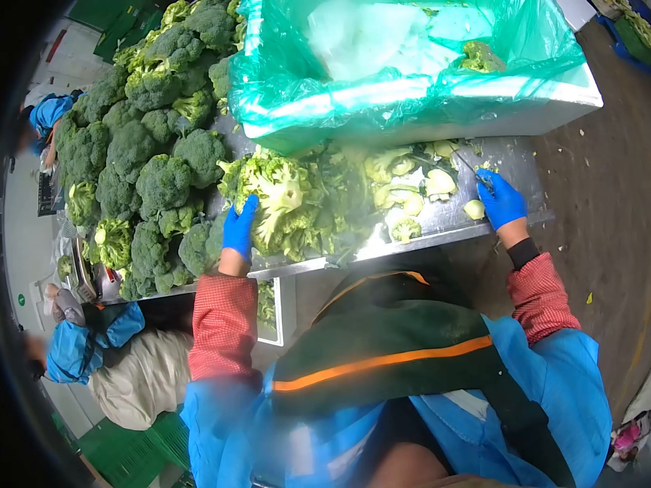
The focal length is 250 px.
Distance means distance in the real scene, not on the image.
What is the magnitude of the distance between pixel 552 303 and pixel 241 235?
0.49m

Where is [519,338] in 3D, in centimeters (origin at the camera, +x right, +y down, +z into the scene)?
(20.7, 10.8, 19.9)

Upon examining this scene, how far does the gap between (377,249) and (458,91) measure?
327 mm

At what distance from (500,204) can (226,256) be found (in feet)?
1.49

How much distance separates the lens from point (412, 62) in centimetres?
38.8

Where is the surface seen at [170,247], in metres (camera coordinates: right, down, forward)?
(-0.425, 0.009, 0.587)

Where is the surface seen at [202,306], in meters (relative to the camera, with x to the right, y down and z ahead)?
(-0.193, 0.093, 0.344)

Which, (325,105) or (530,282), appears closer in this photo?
(325,105)

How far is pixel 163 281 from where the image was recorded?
55.3 cm

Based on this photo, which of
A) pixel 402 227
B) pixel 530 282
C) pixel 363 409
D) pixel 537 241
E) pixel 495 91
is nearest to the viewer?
pixel 363 409

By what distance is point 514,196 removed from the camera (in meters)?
0.33

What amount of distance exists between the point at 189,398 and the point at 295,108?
1.326 ft

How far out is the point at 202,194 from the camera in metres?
0.57

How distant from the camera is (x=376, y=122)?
260mm

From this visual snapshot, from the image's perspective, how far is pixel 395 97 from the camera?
24.4cm

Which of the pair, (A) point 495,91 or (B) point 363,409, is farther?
(A) point 495,91

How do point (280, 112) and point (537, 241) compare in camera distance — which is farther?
point (537, 241)

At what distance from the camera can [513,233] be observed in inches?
13.03

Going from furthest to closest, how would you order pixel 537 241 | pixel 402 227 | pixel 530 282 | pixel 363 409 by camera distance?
pixel 537 241 → pixel 402 227 → pixel 530 282 → pixel 363 409

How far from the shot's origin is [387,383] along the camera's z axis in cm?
18.8

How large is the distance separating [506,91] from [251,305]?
458mm

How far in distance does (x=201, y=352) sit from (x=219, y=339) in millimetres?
37

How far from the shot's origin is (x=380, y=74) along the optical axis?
0.784 feet
